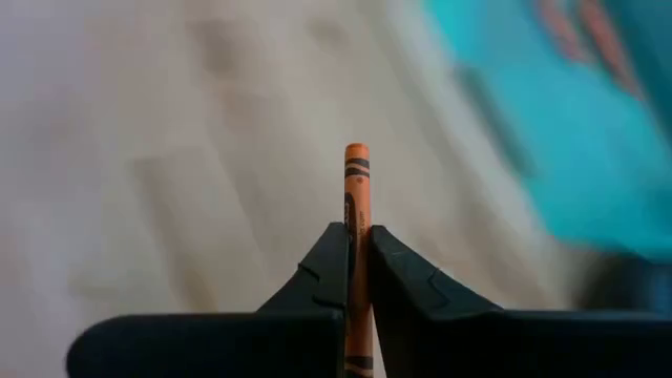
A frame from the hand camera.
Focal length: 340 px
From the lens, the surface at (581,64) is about 0.28 meters away.
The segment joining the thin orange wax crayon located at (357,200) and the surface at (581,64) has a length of 0.28 meters.
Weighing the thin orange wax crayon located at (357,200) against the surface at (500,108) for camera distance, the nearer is the thin orange wax crayon located at (357,200).
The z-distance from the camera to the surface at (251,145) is 0.18 meters.
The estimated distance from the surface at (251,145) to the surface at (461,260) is 0.14 meters.
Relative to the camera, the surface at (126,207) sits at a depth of 0.15 meters.
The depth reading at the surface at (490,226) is 0.22 meters.
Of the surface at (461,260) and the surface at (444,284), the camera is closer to the surface at (444,284).
